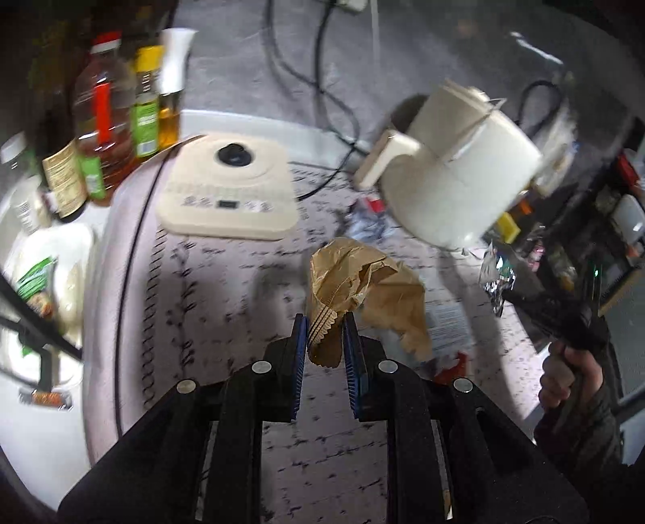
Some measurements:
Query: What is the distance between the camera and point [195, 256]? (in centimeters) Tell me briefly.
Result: From where the picture was taken, point [195, 256] is about 23.8cm away.
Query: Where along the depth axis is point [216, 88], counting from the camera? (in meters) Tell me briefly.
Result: Along the camera's viewing axis, point [216, 88] is 0.317m out.
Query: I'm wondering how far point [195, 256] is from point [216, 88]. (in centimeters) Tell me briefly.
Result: The straight-line distance between point [216, 88] and point [195, 256] is 29.8cm.
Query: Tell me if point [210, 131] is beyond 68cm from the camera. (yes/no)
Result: no
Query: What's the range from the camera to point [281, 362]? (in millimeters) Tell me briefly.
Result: Point [281, 362] appears at a camera distance of 79mm.
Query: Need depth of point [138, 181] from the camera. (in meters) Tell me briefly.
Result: Point [138, 181] has a depth from the camera of 0.235m.
